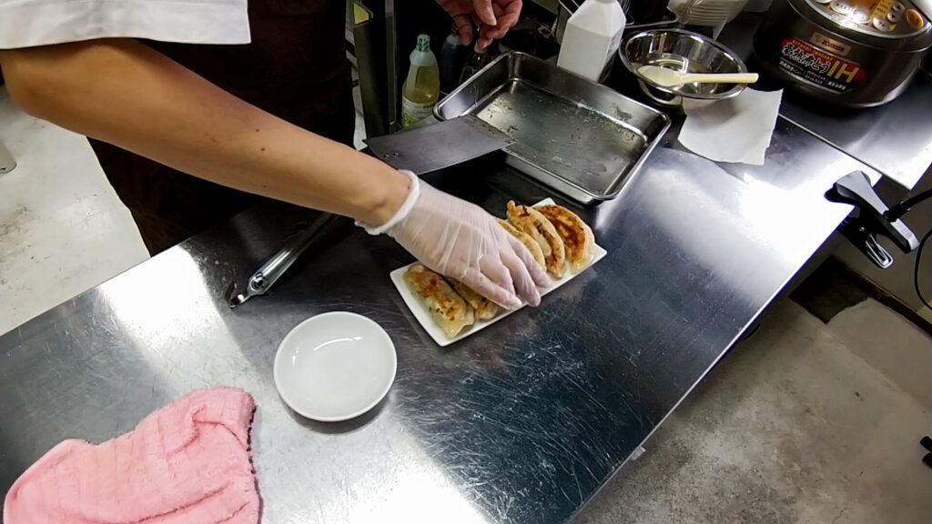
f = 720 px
[request] Measure the width of the small white dish near <335, 367> from the image. (in mm)
[reply] About 105 mm across.
[request] Which is the closer of the two, the stainless steel mixing bowl near <682, 60> or the white latex glove near <464, 246>?
[reply] Should be the white latex glove.
[request] Let me know the depth of the metal baking tray near <560, 125>. (in mm)
[reply] 844 mm, roughly.
[request] What's the spatial distance between the small white dish near <335, 367> and the white latex glove near <464, 246>, in mm?
[reply] Around 152 mm.
[request] What's the camera's distance to the white rectangular plate near <478, 324>, in mm?
[reply] 652 mm.
